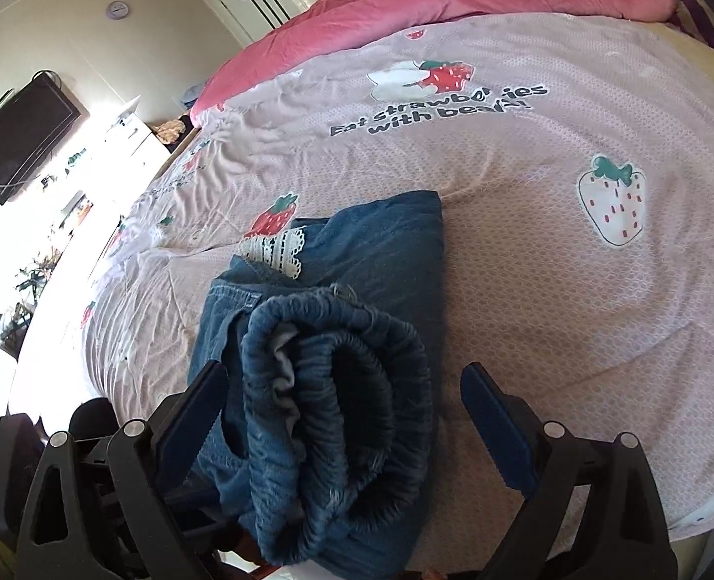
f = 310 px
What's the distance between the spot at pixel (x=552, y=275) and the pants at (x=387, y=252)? About 0.091 metres.
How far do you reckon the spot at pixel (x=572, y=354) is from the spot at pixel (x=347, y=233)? 0.141 metres or so.
